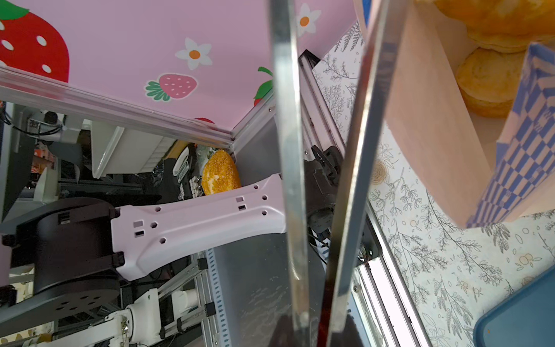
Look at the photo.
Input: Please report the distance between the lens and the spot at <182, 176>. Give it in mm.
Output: The spot at <182, 176> sits about 848 mm away.
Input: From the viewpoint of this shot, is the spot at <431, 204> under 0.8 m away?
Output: Yep
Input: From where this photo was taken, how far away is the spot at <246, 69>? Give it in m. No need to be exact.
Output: The spot at <246, 69> sits about 0.58 m away.
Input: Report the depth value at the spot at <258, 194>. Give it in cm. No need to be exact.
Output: Around 34 cm.
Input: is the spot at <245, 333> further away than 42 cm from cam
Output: Yep
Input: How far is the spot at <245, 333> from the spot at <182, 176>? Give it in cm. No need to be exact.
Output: Approximately 47 cm.
